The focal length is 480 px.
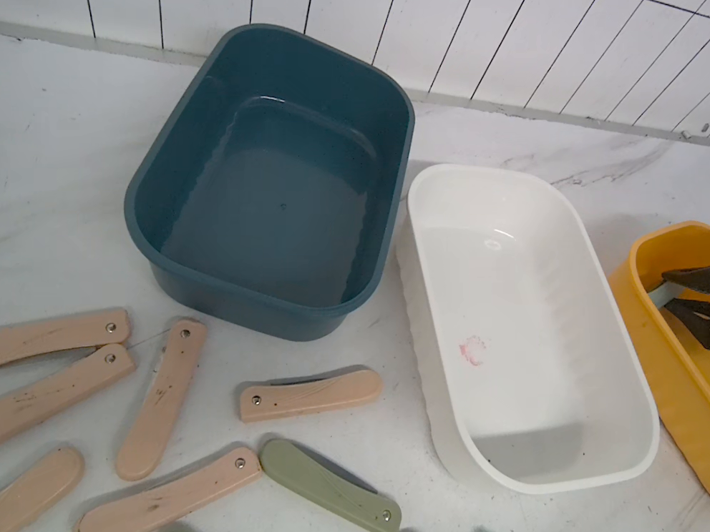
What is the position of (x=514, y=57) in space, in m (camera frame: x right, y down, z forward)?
(0.183, -0.220, 0.556)

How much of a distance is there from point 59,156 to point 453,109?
371 mm

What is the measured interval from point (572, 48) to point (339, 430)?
486mm

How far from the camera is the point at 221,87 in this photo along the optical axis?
15.66 inches

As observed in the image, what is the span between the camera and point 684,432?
1.255 ft

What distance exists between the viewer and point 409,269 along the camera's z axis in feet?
1.19

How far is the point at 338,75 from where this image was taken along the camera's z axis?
0.43 m

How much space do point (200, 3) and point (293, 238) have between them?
233 millimetres

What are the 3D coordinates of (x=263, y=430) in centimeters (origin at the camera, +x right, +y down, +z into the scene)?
(-5.8, 10.1, 31.0)

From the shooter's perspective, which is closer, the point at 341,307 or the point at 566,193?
the point at 341,307

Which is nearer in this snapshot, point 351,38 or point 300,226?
point 300,226

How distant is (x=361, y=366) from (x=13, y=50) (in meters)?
0.36

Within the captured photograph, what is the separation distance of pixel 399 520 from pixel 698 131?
0.71m

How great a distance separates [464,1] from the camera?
1.624 ft

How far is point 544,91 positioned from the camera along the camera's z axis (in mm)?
598

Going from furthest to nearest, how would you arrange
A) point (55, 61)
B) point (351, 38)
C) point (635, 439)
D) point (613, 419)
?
point (351, 38) → point (55, 61) → point (613, 419) → point (635, 439)

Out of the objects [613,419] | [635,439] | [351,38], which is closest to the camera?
[635,439]

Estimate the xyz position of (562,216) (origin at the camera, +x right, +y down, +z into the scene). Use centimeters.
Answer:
(18.3, -4.0, 41.7)

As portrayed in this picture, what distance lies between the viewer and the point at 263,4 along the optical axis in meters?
0.47

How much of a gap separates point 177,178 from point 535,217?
30.3cm

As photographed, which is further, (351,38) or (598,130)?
(598,130)

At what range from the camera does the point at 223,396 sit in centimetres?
31.4

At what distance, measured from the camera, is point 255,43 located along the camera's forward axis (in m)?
0.41
